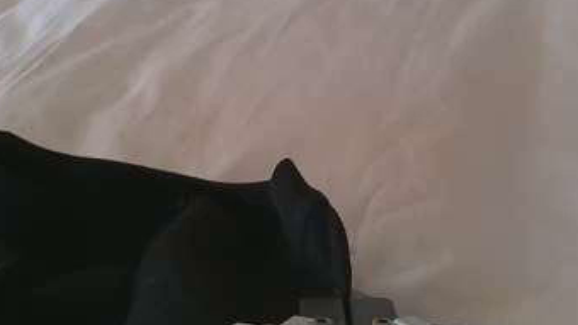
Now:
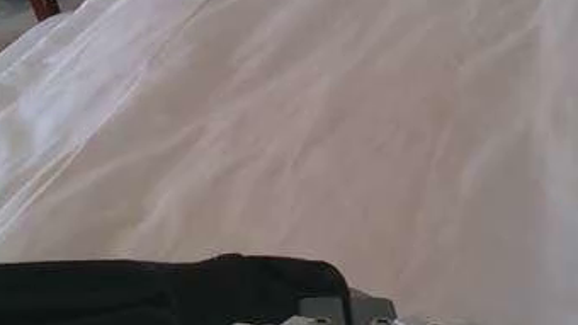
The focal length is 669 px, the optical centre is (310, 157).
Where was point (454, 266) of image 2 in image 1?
[438, 115]
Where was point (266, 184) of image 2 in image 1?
[249, 54]
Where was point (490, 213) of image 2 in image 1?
[481, 63]
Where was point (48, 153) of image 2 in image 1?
[37, 43]
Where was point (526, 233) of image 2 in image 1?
[518, 80]
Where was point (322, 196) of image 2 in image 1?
[305, 60]
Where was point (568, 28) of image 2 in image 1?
out of view
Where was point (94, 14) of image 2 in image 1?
out of view
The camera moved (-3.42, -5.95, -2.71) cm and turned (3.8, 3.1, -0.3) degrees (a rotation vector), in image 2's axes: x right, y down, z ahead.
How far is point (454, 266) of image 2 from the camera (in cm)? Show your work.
In image 1: (438, 115)
Lens distortion: small
Without the rotation = (438, 115) rotated by (-3.8, -3.1, 0.3) degrees = (401, 160)
Parallax in y = 160 - 266 = -106 px
Pixels from centre = 160 - 157 = 3 px
Depth = (focal length × move down - pixels from centre × move ahead) / parallax = (669 × (-5.95) - 3 × (-2.71)) / (-106) = (-3980.55 - (-8.13)) / (-106) = -3972.42 / (-106) = 37.5 cm
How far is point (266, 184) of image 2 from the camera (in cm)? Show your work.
In image 1: (249, 54)
Lens distortion: small
Without the rotation = (249, 54) rotated by (-3.8, -3.1, 0.3) degrees = (213, 98)
Parallax in y = 98 - 184 = -86 px
Pixels from centre = 98 - 157 = -59 px
Depth = (focal length × move down - pixels from centre × move ahead) / parallax = (669 × (-5.95) - (-59) × (-2.71)) / (-86) = (-3980.55 - 159.89) / (-86) = -4140.44 / (-86) = 48.1 cm
